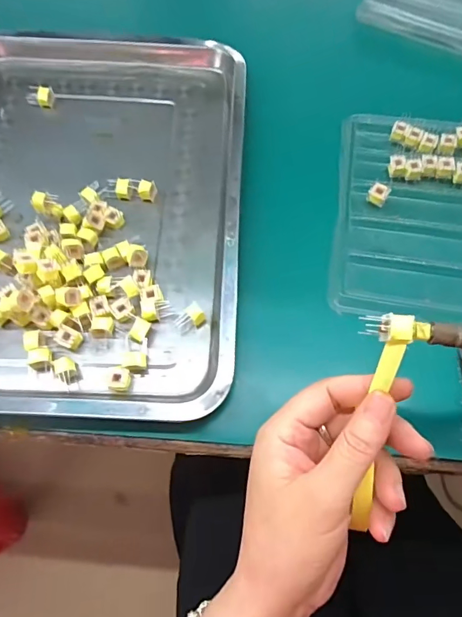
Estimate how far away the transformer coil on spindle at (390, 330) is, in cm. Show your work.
Edge pixels: (359, 332), (431, 335)
Physical size ≈ 3.5 cm
Size in pixels = sqrt((431 - 359)^2 + (335 - 332)^2) = 72 px
Focal length ≈ 430 px
Distance = focal length * physical size / size in pixels = 430 * 3.5 / 72 = 20.9 cm
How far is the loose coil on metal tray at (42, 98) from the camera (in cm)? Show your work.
Edge pixels: (26, 97), (55, 97)
Physical size ≈ 3.0 cm
Size in pixels = 55 - 26 = 29 px
Distance = focal length * physical size / size in pixels = 430 * 3.0 / 29 = 44.5 cm
